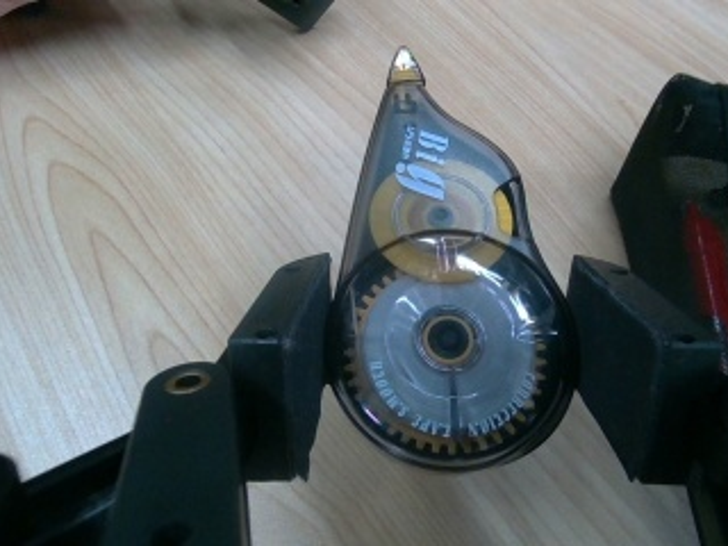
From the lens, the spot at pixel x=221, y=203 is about 19.5 centimeters away.
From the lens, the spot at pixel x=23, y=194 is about 19.6 centimeters away.
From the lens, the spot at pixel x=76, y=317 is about 17.2 centimeters away.
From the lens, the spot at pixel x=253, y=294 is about 17.7 centimeters away.
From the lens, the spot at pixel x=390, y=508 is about 14.5 centimeters away.
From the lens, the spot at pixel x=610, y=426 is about 8.0 centimeters away.
